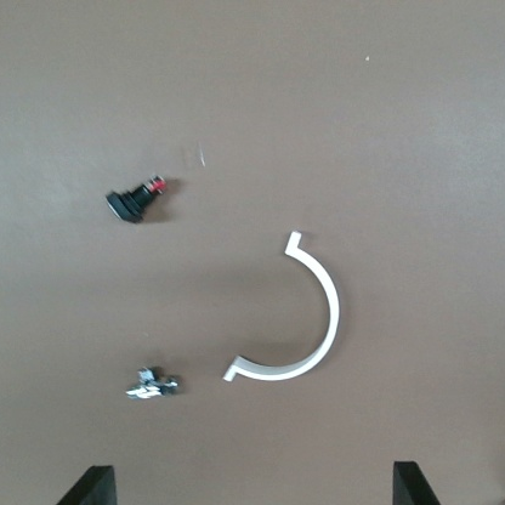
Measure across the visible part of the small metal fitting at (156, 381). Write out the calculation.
True size ≈ 5.4 cm
Opposite edges: (135, 385), (176, 379)
Apparent size = √((176 − 135)² + (385 − 379)²) = 41 px
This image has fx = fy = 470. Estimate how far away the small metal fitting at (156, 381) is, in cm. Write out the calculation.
Distance from the camera = focal length × true size ÷ apparent size = 470 × 5.4 ÷ 41 = 61.9 cm
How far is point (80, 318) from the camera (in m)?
0.59
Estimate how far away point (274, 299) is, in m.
0.55
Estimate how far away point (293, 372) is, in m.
0.55
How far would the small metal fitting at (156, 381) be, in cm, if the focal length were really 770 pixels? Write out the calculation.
Distance from the camera = focal length × true size ÷ apparent size = 770 × 5.4 ÷ 41 = 101.4 cm
